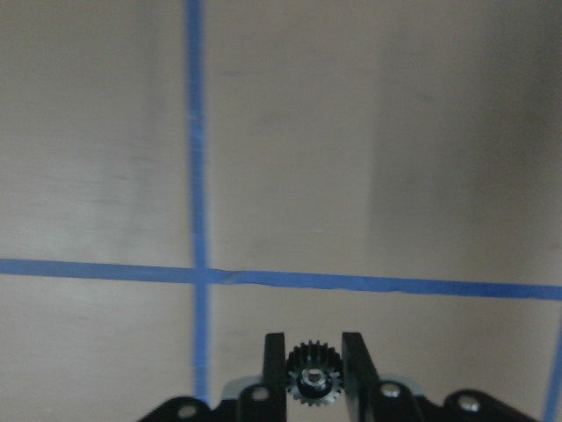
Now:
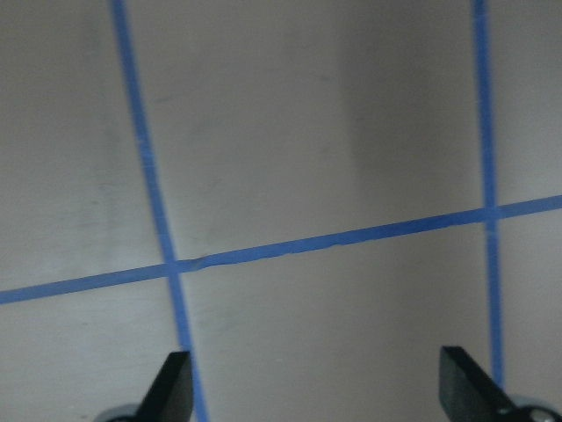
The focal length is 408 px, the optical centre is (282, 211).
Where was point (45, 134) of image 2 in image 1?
[80, 79]
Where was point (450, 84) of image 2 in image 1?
out of view
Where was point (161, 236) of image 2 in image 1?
[193, 235]
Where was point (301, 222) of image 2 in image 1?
[361, 257]
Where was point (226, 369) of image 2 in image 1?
hidden
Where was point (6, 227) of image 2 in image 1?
[4, 182]
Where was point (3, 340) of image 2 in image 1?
out of view
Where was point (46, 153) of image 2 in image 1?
[76, 103]
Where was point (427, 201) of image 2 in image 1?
[507, 265]
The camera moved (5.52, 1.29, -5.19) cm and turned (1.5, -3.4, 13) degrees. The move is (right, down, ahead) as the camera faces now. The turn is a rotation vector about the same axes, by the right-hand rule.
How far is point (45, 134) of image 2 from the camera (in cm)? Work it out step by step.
Same point in image 1: (80, 79)
Lens distortion: small
Corrected for the turn = (80, 79) rotated by (-1.5, 3.4, -13) degrees = (88, 138)
Shift in x = 88 - 45 = 43 px
Pixels from centre = 88 - 282 = -194 px
Depth = (focal length * move right - pixels from centre * move ahead) / shift = (408 * 5.52 - (-194) * (-5.19)) / 43 = (2252.16 - 1006.86) / 43 = 1245.3 / 43 = 29.0 cm
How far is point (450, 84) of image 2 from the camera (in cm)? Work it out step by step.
Same point in image 1: out of view, so can't triangulate
Depth ≈ 28.2 cm
